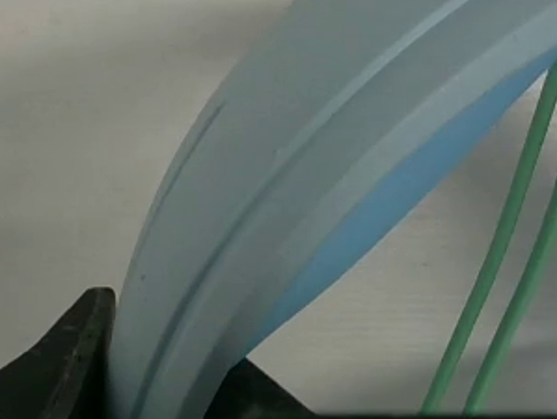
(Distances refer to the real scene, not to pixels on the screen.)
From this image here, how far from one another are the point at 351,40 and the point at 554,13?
20 millimetres

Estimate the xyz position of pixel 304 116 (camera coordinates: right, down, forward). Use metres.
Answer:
(0.003, -0.010, 0.080)

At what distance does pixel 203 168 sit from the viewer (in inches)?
3.55

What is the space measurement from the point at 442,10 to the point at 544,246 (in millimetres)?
218

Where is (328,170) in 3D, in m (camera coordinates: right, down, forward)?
(0.005, -0.004, 0.077)

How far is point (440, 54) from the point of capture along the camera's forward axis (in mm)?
77

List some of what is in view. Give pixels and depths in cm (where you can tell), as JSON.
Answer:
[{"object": "blue headband", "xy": [373, 88], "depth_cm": 7.8}, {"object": "pale green cord", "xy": [535, 256]}]

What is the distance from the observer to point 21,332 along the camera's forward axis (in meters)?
0.266

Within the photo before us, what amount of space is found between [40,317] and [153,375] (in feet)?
0.652

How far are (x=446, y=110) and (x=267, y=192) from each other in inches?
0.78

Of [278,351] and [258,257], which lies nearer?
[258,257]

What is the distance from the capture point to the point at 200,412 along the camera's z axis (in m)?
0.083

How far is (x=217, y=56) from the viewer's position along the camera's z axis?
262 millimetres

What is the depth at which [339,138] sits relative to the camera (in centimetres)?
7.7

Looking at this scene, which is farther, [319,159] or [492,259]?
[492,259]

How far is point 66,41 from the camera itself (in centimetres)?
25.7

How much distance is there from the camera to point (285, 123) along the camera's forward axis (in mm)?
81

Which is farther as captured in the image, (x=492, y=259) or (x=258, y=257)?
(x=492, y=259)
